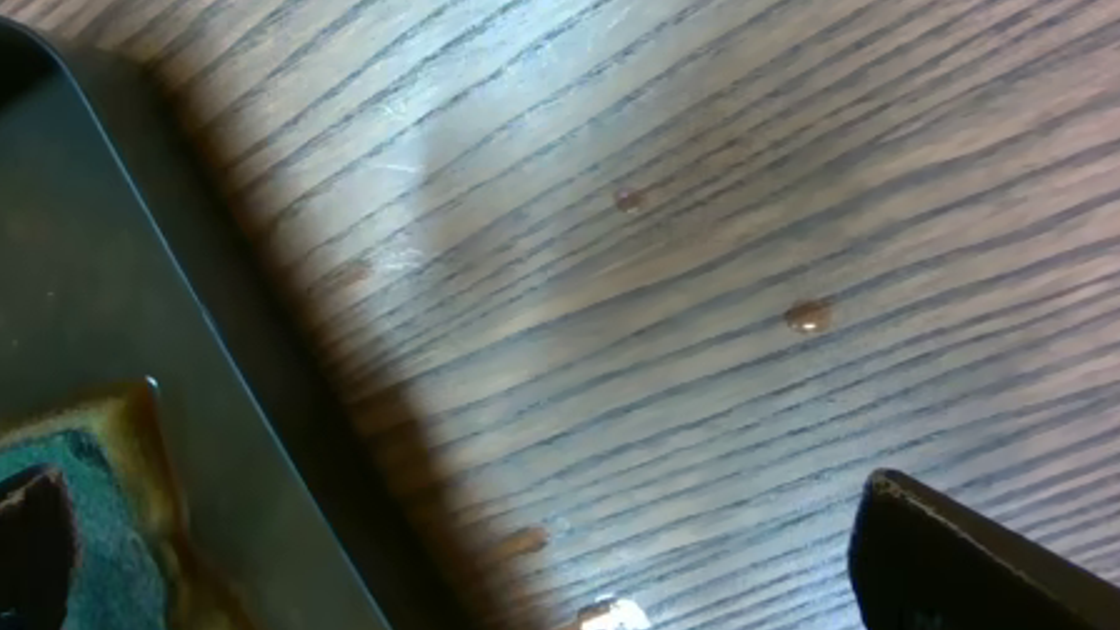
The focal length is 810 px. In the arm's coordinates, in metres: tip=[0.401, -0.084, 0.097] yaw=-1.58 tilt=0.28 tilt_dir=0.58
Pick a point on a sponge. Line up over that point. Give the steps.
Sponge: pixel (153, 613)
Going straight down, the gripper lands at: (531, 278)
Offset right in the picture ≈ -0.090 m
Offset up in the picture ≈ -0.084 m
Picture right, in the arm's axes = (cos(yaw), sin(yaw)) = (cos(-1.58), sin(-1.58)) = (-0.009, -1.000)
Picture up, in the arm's axes = (-sin(yaw), cos(yaw)) = (1.000, -0.009)
Move = offset right × picture right + offset up × picture up = -0.090 × (-0.009, -1.000) + (-0.084) × (1.000, -0.009) = (-0.083, 0.091) m
Target = tip + move = (0.401, -0.084) + (-0.083, 0.091) = (0.318, 0.007) m
Length of the move = √((-0.083)² + 0.091²) = 0.123 m
Already lined up (within 0.02 m)? 0.123 ≥ 0.02, so no
